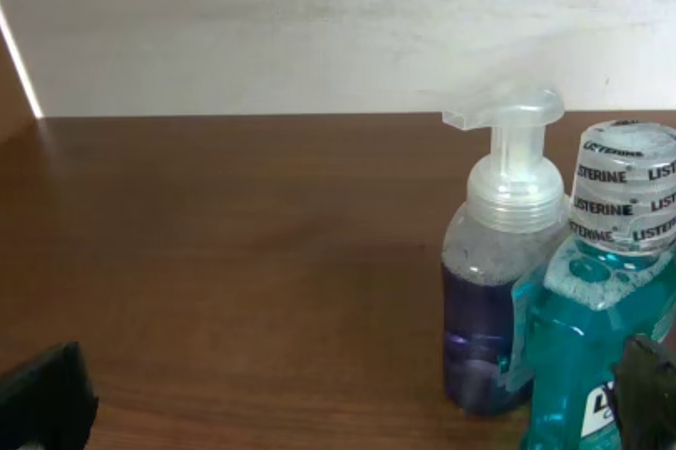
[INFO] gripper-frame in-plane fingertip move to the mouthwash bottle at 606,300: 7.5 centimetres right / 3.2 centimetres down
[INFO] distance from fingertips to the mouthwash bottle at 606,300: 10.1 centimetres
